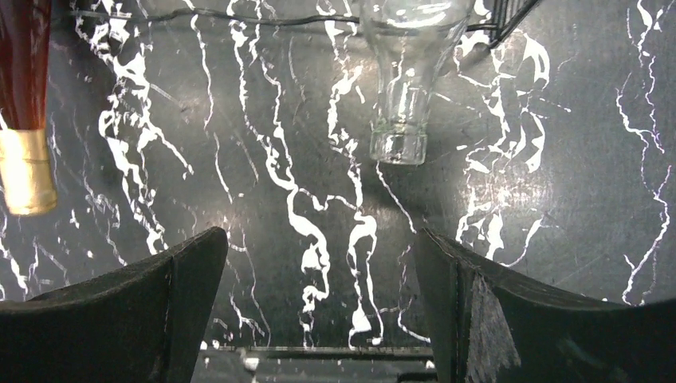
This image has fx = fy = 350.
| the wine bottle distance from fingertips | 23.7 centimetres. |
